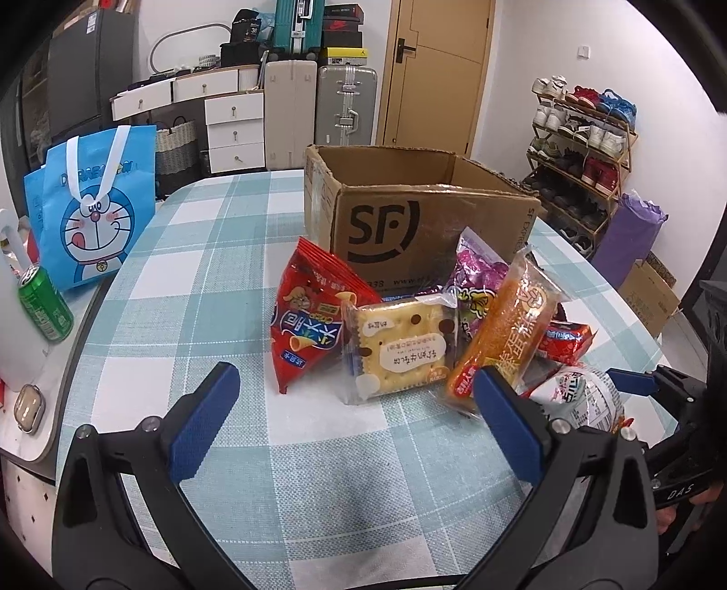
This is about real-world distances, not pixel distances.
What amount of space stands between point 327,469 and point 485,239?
241 millimetres

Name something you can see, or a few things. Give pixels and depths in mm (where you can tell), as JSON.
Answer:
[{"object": "orange cake packet", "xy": [505, 327], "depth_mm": 157}, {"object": "red triangular chip bag", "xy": [314, 318], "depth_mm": 191}, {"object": "blue Doraemon bag", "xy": [96, 213]}, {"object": "open cardboard box", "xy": [409, 227], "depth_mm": 226}, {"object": "green can", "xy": [46, 309]}, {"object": "white noodle-snack bag", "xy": [582, 395], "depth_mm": 133}]

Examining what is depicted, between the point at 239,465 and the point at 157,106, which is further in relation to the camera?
the point at 157,106

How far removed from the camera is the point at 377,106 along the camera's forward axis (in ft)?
7.115

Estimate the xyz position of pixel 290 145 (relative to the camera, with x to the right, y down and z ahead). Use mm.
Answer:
(-423, -911, 1630)

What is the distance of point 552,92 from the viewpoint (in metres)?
1.216

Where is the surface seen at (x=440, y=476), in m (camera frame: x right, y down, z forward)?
(0.059, 0.131, 0.154)

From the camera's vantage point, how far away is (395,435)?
18.0cm

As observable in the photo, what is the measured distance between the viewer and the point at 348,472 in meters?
0.158

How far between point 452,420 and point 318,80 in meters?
1.835

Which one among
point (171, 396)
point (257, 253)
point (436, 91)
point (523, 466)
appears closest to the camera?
point (523, 466)

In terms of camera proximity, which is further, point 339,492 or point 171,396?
point 171,396

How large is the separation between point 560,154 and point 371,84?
1433mm

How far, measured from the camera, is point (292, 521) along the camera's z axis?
12.3 cm

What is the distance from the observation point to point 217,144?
1.490 m

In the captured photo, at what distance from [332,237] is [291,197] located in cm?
29.0

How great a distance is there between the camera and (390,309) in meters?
0.179

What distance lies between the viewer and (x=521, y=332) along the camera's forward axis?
0.499ft
